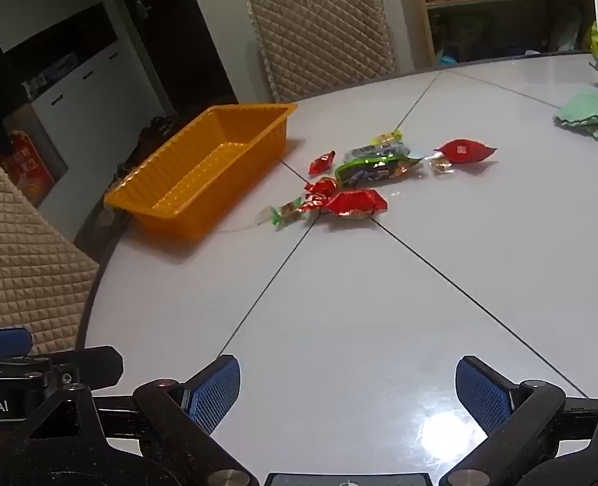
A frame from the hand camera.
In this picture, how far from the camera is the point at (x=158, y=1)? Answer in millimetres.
2683
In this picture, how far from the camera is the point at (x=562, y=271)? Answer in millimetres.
322
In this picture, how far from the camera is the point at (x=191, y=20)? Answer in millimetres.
2763
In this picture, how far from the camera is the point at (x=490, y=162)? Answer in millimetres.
468
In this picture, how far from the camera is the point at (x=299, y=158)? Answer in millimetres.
611
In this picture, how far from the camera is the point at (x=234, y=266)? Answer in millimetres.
479
